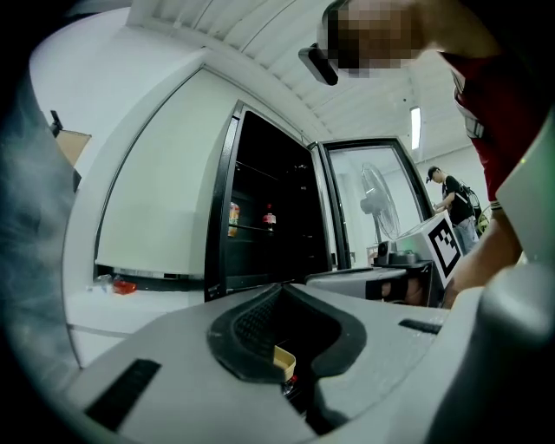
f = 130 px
The fridge door at (334, 208) is at a depth of 16.3 inches.
From the camera's viewpoint, the closer of pixel (230, 194) and pixel (336, 244) is pixel (230, 194).
Along the camera's viewing axis, the standing fan at (375, 204) is 16.7 inches out.
Checking pixel (198, 114) against pixel (176, 238), the one with less depth is pixel (176, 238).
The distance from the camera to pixel (162, 238) is 21.7 inches.
In the real scene, the standing fan at (375, 204) and the fridge door at (334, 208) are separated by 7.0 inches, point to point.
The distance from the camera to pixel (334, 137) comes out to 96.2 inches.
